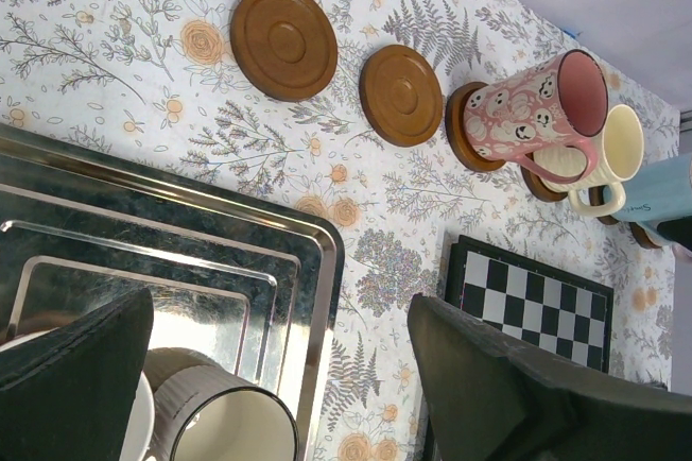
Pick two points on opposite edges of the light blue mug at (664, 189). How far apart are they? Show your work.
True span: about 7.6 cm
Opposite edges: (660, 162), (669, 219)
Apparent span = sqrt((669 - 660)^2 + (219 - 162)^2) = 58 px
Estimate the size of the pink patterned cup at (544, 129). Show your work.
True span: about 12.7 cm
Opposite edges: (520, 72), (567, 183)
Apparent span = sqrt((567 - 520)^2 + (183 - 72)^2) = 121 px
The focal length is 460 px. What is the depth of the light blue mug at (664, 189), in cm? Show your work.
Depth = focal length * true span / apparent span = 460 * 7.6 / 58 = 60.3 cm
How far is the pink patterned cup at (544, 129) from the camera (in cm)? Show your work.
Depth = focal length * true span / apparent span = 460 * 12.7 / 121 = 48.3 cm
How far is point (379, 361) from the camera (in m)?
0.470
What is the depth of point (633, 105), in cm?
74.0
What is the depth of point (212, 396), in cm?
28.6
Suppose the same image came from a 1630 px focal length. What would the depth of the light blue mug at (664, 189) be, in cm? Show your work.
Depth = focal length * true span / apparent span = 1630 * 7.6 / 58 = 213.6 cm
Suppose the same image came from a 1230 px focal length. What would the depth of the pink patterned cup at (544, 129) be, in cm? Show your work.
Depth = focal length * true span / apparent span = 1230 * 12.7 / 121 = 129.1 cm
